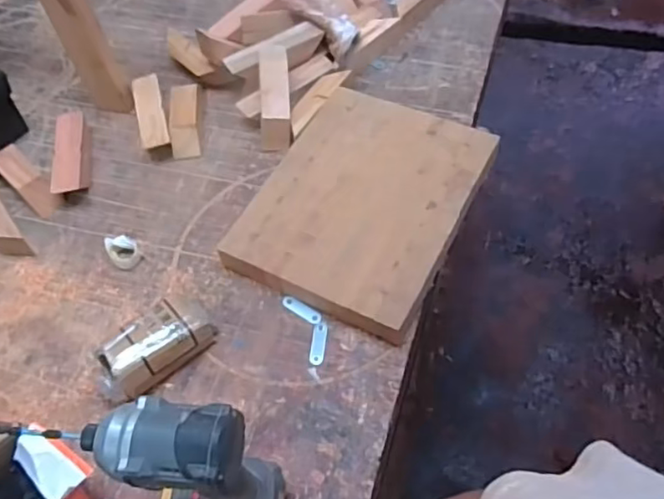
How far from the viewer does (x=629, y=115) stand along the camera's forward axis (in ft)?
7.175

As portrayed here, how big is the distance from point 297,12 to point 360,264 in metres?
0.467

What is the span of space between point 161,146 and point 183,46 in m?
0.218

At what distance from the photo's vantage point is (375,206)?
2.583ft

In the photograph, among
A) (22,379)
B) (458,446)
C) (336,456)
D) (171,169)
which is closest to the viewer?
(336,456)

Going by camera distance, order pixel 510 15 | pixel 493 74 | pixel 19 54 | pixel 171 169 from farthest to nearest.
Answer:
pixel 510 15 > pixel 493 74 > pixel 19 54 > pixel 171 169

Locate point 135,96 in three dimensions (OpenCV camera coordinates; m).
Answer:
(-0.316, -0.246, 0.973)

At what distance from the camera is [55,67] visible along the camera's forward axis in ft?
3.539

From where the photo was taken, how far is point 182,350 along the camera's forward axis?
27.79 inches

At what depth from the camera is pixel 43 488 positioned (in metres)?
0.602

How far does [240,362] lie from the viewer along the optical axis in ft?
2.376

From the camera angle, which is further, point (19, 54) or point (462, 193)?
point (19, 54)

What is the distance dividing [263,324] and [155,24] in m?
0.693

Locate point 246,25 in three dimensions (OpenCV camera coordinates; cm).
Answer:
(-13.5, -35.1, 94.6)

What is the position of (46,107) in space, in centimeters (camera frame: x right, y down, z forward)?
(-47.9, -23.8, 101.1)

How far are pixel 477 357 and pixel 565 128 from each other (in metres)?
0.992

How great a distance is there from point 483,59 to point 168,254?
1.993 feet

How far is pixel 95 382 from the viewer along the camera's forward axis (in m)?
0.715

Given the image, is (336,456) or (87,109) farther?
(87,109)

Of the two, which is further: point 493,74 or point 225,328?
point 493,74

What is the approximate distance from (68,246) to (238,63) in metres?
0.372

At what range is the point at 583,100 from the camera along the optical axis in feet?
7.372

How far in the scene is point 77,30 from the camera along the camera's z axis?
2.802ft
